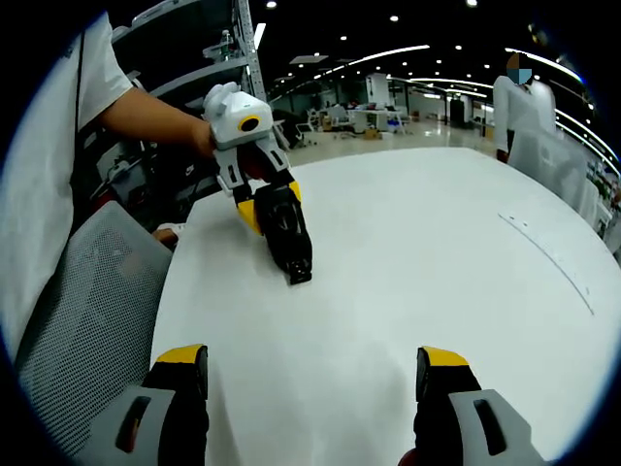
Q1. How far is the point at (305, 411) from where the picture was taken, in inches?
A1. Its depth is about 4.5in.

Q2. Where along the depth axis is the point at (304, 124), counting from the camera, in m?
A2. 4.256m from the camera.

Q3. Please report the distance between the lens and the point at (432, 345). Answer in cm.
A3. Close to 13.8cm.

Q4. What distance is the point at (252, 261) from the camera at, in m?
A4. The point at (252, 261) sits about 0.254m away.

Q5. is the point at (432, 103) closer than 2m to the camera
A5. No

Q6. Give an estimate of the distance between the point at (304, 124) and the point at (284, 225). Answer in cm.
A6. That's roughly 494.4cm.

